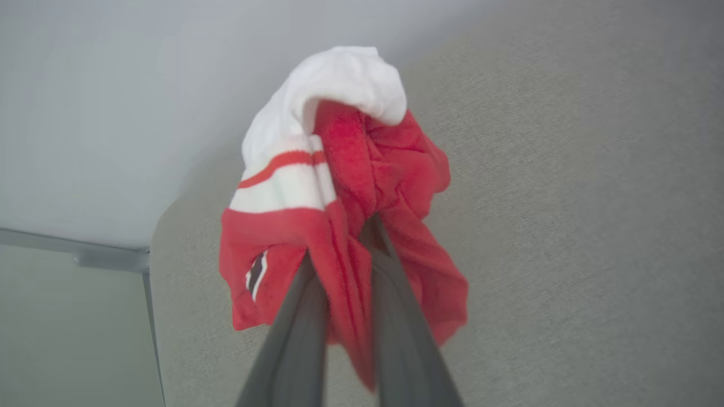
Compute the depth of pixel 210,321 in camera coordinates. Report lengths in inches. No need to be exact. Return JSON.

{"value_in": 12}

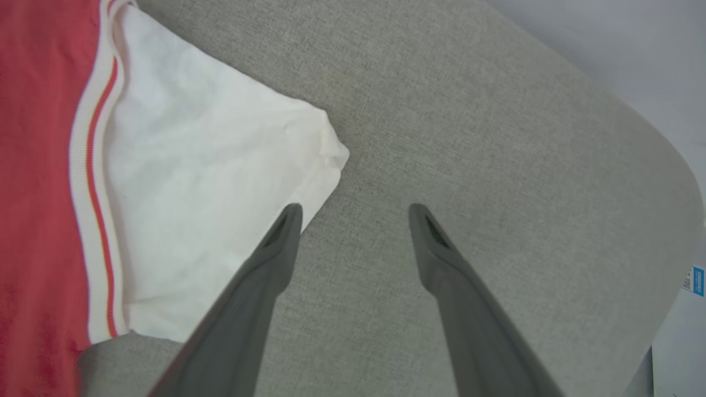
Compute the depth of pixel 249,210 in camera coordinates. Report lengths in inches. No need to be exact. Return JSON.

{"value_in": 6}

